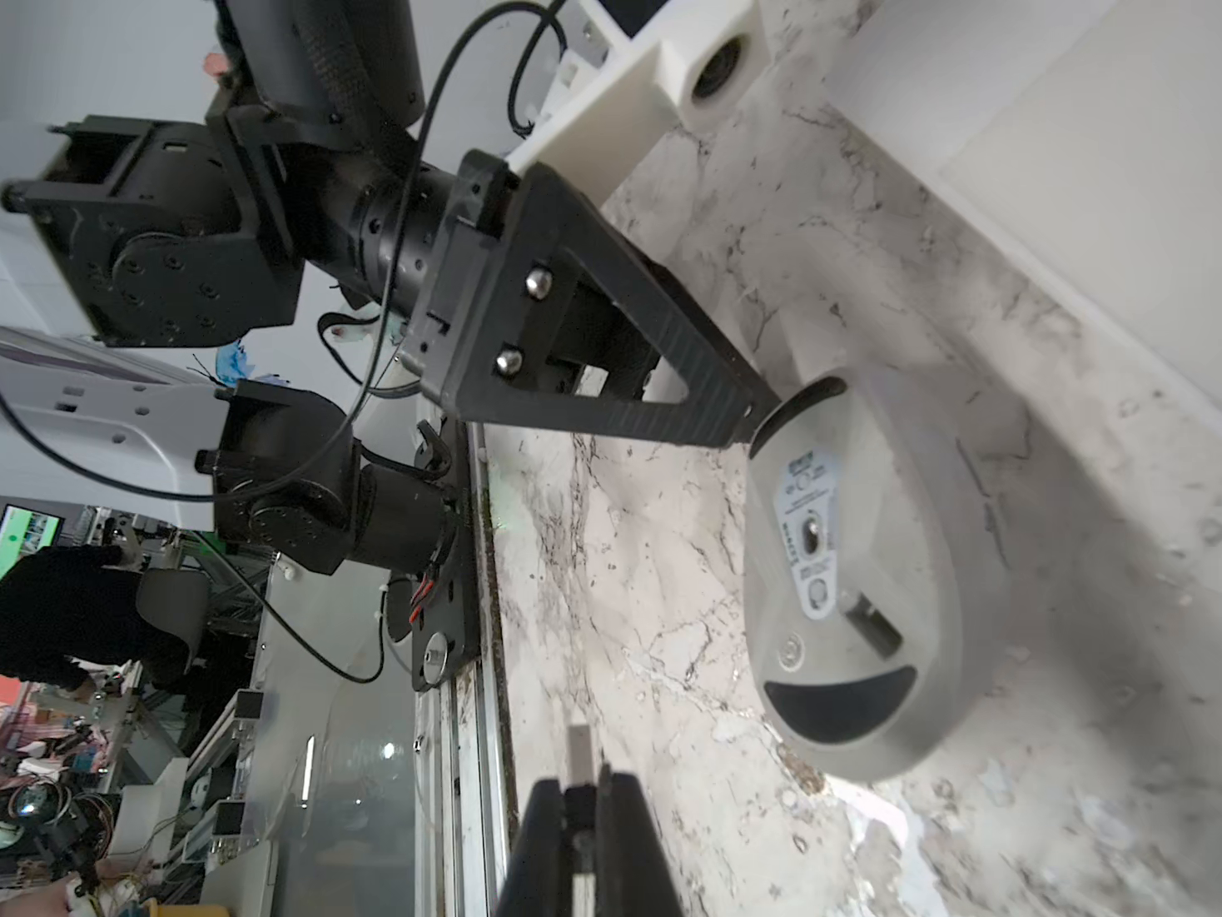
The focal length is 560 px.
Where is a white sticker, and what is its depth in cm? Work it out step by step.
Position in the image: (807, 494)
Edge pixels: (805, 614), (806, 452)
Size in pixels = sqrt((806 - 805)^2 + (614 - 452)^2) = 162 px
Actual size ≈ 4.3 cm
Depth = focal length * actual size / size in pixels = 560 * 4.3 / 162 = 14.9 cm
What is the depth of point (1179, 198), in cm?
13.6
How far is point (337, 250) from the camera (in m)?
0.199
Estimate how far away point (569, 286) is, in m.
0.152
